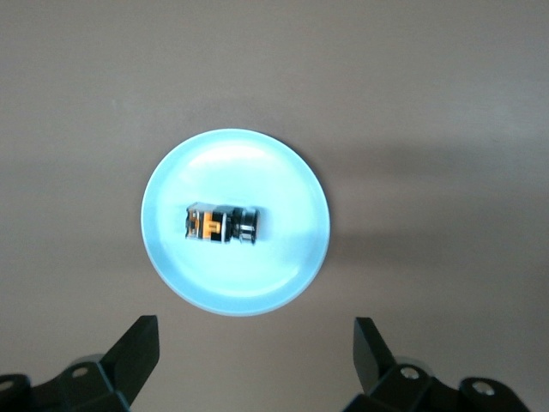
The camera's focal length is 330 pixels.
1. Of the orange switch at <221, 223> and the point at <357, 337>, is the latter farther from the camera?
Nope.
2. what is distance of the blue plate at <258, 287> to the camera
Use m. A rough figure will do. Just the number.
0.35
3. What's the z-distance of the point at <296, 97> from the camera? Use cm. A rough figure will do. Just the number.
31
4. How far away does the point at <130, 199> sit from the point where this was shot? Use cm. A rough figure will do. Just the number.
35
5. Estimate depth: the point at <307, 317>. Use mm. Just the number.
354
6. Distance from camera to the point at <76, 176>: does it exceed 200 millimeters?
Yep.
